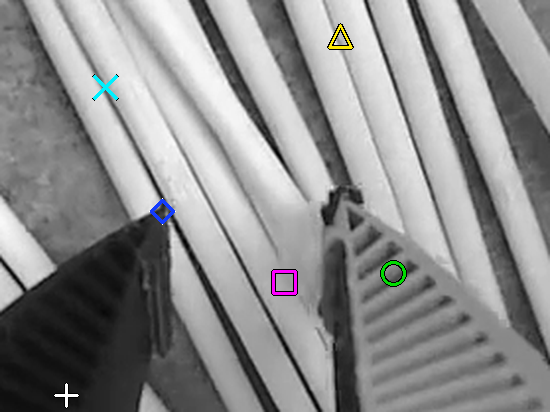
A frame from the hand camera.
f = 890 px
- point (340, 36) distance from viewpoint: 13 centimetres
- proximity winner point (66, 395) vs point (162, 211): Point (66, 395)
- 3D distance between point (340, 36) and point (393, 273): 4 centimetres
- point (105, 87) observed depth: 13 centimetres
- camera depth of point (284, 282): 15 centimetres
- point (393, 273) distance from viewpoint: 11 centimetres
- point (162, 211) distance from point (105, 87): 2 centimetres
